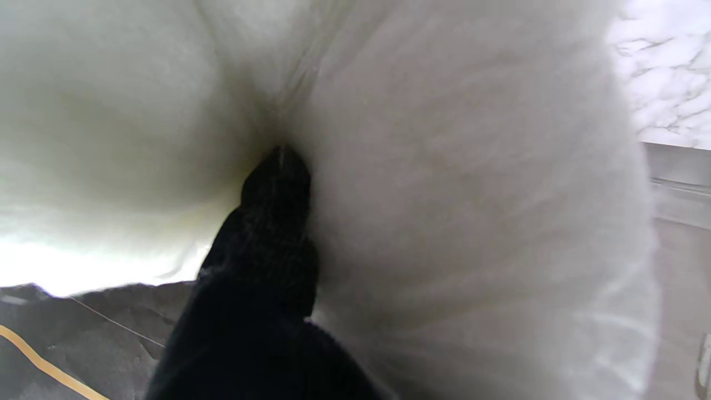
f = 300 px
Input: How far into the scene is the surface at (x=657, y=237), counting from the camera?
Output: Approximately 44.7 centimetres.
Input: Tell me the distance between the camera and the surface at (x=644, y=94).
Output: Approximately 30.4 centimetres.
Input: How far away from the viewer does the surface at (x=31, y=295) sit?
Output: Approximately 67.7 centimetres.
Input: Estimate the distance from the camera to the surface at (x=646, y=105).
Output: Approximately 32.0 centimetres.
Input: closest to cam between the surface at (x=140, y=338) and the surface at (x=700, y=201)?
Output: The surface at (x=700, y=201).
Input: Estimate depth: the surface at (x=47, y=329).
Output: Approximately 64.6 centimetres.
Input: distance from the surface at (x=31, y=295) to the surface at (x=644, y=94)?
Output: Approximately 113.1 centimetres.
